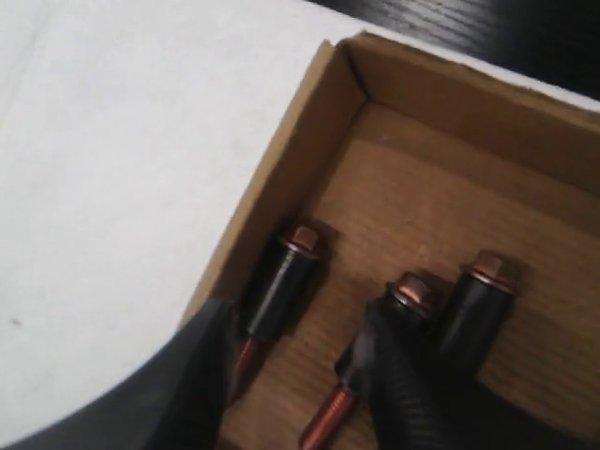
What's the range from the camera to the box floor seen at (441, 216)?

17.8 cm

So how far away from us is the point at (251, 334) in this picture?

17.6 cm

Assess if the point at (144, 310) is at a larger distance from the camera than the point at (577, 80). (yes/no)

yes

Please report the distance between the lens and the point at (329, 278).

18.6 cm

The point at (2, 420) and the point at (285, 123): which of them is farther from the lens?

the point at (2, 420)

